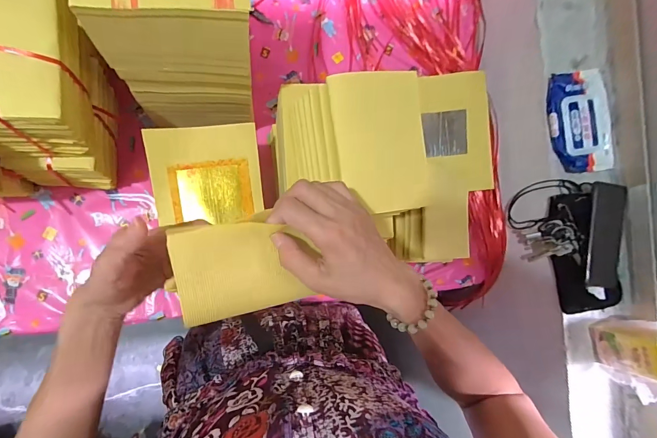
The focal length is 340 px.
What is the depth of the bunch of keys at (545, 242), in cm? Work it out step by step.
Opposite edges: (518, 242), (576, 231)
Real size: about 10.5 cm
Size in pixels = sqrt((576 - 518)^2 + (242 - 231)^2) = 59 px
Depth = focal length * real size / size in pixels = 340 * 10.5 / 59 = 60.5 cm
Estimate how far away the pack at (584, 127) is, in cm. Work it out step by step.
Opposite edges: (573, 72), (585, 172)
Real size: about 17.2 cm
Size in pixels = sqrt((585 - 573)^2 + (172 - 72)^2) = 101 px
Depth = focal length * real size / size in pixels = 340 * 17.2 / 101 = 57.9 cm
